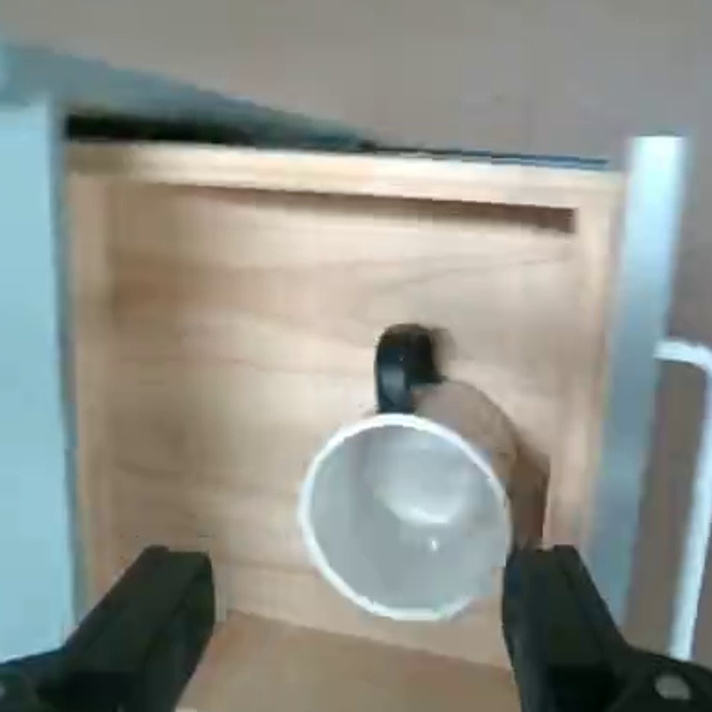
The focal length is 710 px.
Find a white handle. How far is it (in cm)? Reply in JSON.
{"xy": [694, 525], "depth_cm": 29.0}
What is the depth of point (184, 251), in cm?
40.2
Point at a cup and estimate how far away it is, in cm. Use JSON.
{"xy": [405, 514], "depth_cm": 38.2}
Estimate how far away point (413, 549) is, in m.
0.363
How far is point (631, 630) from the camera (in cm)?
57.3
